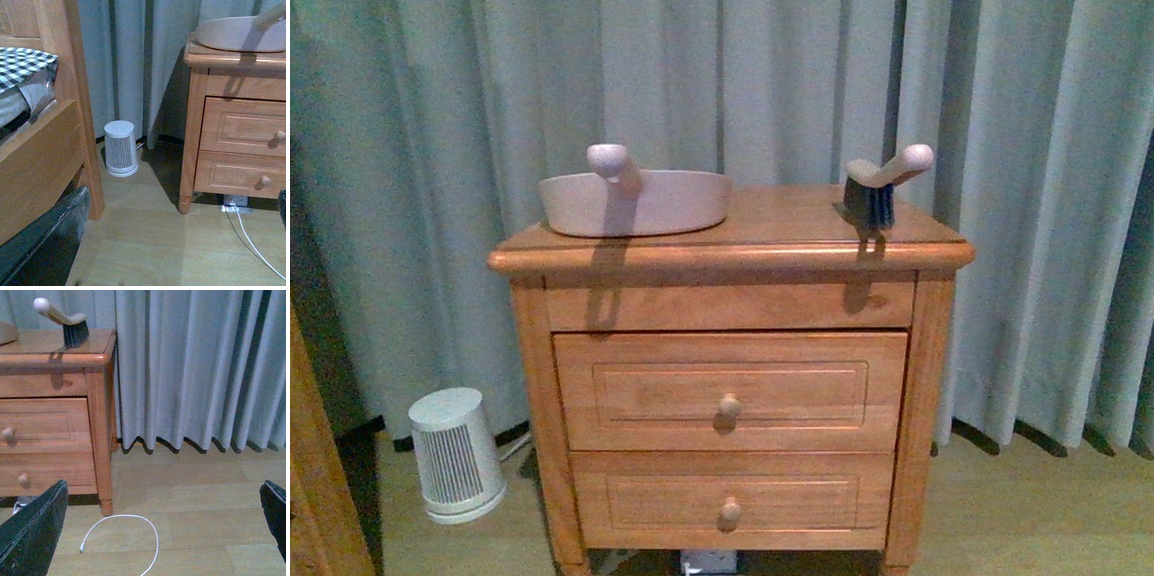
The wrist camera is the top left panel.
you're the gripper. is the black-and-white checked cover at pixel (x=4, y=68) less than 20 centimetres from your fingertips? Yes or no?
no
